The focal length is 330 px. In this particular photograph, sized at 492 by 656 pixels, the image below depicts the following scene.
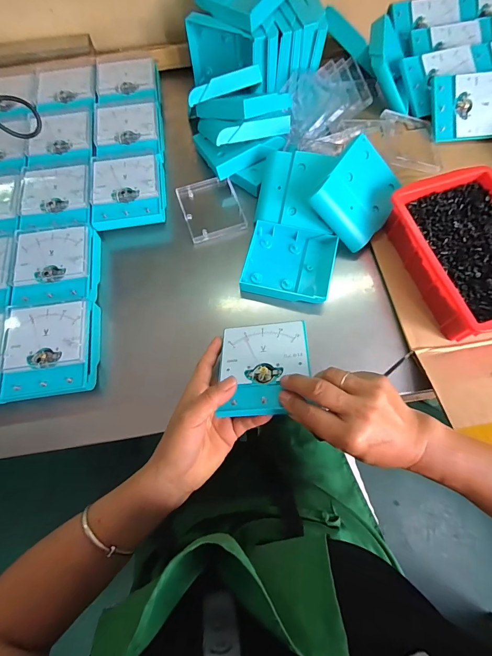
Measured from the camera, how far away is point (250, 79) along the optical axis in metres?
0.486

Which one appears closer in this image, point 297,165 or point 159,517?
point 159,517

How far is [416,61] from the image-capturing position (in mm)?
527

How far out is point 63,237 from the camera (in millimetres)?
452

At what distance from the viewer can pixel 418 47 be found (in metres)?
0.548

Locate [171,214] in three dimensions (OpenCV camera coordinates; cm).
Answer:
(-11.3, -17.3, 50.6)

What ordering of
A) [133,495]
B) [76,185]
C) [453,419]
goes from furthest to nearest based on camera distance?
1. [76,185]
2. [453,419]
3. [133,495]

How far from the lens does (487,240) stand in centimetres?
40.6

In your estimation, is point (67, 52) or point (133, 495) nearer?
point (133, 495)

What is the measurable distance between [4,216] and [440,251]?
1.947ft

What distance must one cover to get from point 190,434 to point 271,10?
59.7cm

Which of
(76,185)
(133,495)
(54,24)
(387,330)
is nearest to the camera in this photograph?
(133,495)

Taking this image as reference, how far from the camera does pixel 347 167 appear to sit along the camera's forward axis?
423 millimetres

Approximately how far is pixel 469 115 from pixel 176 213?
467mm

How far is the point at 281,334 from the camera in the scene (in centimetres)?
37.9

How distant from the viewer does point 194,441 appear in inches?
12.10

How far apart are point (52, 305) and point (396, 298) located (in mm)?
436

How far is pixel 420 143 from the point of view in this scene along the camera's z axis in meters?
0.508

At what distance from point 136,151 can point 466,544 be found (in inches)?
49.86

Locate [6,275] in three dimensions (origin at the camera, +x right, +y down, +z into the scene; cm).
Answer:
(-30.7, -6.7, 42.4)

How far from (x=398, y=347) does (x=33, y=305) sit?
0.463 meters

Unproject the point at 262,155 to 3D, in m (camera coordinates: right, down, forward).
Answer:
(0.024, -0.253, 0.486)

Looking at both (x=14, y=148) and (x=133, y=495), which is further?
(x=14, y=148)
